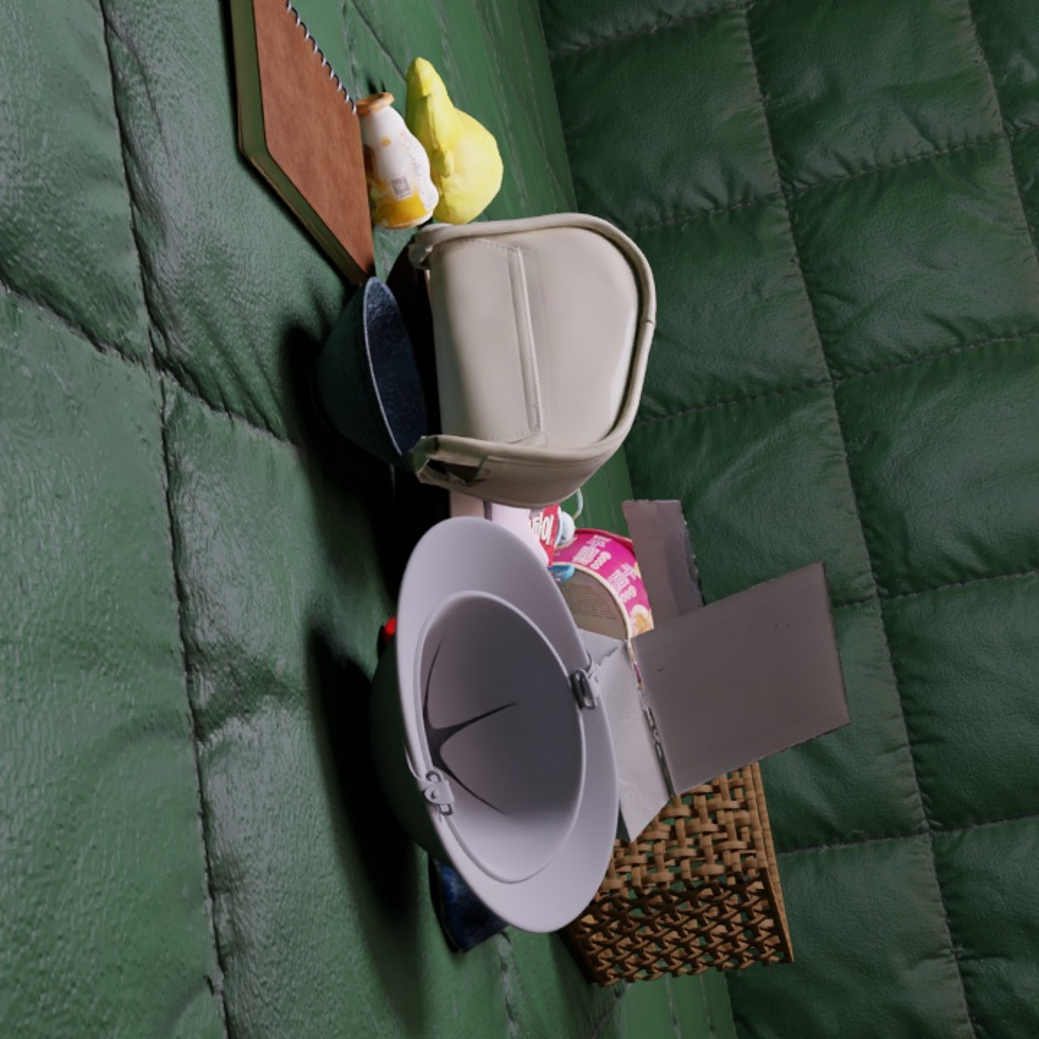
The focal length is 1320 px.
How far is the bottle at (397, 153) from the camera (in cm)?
112.4
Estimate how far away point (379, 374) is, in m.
0.875
